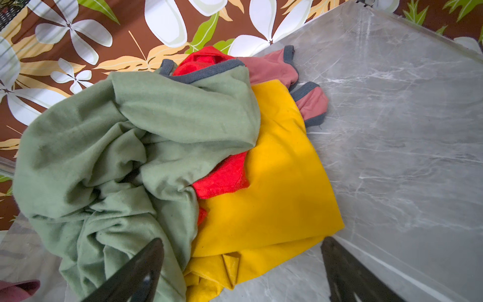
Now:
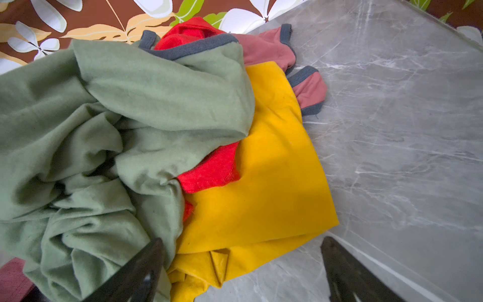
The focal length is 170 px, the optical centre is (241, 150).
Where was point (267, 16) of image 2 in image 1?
[271, 39]
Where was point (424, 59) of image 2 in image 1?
[420, 69]
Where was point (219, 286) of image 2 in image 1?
[232, 288]
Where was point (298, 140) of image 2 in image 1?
[302, 149]
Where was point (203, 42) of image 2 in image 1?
[215, 67]
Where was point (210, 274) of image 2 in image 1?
[223, 276]
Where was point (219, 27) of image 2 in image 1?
[228, 52]
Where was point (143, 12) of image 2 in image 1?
[161, 43]
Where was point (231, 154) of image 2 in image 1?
[240, 163]
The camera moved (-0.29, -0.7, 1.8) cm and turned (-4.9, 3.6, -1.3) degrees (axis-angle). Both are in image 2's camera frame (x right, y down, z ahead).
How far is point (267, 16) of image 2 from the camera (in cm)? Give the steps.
Match in image 1: (271, 39)
Lens distortion: small, but non-square pixels can throw off triangulation
Depth ~ 40.0 cm
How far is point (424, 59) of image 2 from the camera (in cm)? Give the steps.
Match in image 1: (420, 69)
Lens distortion: small, but non-square pixels can throw off triangulation
Depth ~ 20.7 cm
